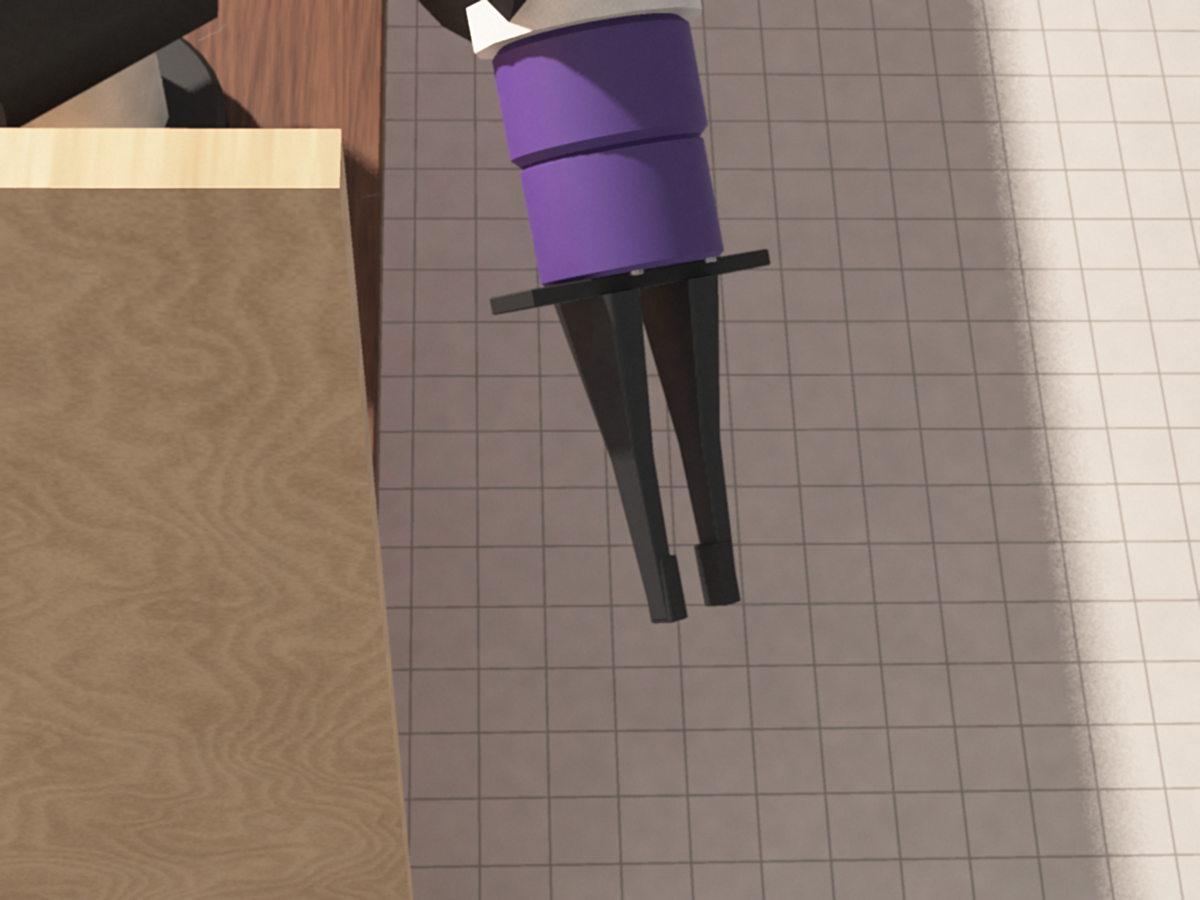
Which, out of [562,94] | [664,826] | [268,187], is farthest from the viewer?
[664,826]

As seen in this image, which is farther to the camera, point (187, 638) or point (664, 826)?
point (664, 826)

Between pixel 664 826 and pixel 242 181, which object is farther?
pixel 664 826

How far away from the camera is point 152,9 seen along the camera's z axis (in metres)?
0.981

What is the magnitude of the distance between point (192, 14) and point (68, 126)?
8.6 cm

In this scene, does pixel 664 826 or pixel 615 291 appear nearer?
pixel 615 291

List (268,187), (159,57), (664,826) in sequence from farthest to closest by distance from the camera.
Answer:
1. (664,826)
2. (159,57)
3. (268,187)

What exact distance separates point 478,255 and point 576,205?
4.135 ft

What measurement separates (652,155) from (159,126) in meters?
0.431

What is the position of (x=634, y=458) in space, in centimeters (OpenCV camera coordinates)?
(1.2, 0.3, 74.2)

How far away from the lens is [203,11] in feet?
3.301

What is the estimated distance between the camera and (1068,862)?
1736mm

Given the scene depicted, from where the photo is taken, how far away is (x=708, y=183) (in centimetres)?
74.4

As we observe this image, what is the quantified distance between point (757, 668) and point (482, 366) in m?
0.366

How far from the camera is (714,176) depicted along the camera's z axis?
2033mm

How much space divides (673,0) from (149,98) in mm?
410

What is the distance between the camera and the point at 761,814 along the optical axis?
1742mm

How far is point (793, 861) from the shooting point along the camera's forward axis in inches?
67.92

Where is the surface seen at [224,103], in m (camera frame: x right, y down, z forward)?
(-0.189, -0.175, 1.103)

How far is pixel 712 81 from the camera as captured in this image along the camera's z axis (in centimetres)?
208.5

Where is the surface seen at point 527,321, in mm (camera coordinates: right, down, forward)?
(-65, -115, 1949)

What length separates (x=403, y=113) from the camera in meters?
2.050

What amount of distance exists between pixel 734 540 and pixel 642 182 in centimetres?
114.9
